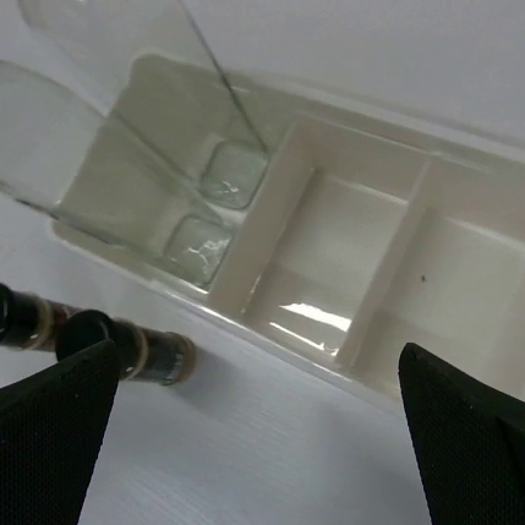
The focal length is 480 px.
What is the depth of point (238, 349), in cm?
35.0
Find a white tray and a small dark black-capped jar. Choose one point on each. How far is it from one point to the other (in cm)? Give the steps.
White tray: at (479, 256), depth ≈ 31.3 cm
Small dark black-capped jar: at (152, 355), depth ≈ 30.3 cm
Difference in the image plane ≈ 22.0 cm
Depth difference = 31.3 - 30.3 = 1.0 cm
Straight-line distance = sqrt(difference in the image plane^2 + depth difference^2) = sqrt(22.0^2 + 1.0^2) = 22.0 cm
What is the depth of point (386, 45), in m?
0.369
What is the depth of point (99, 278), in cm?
39.7
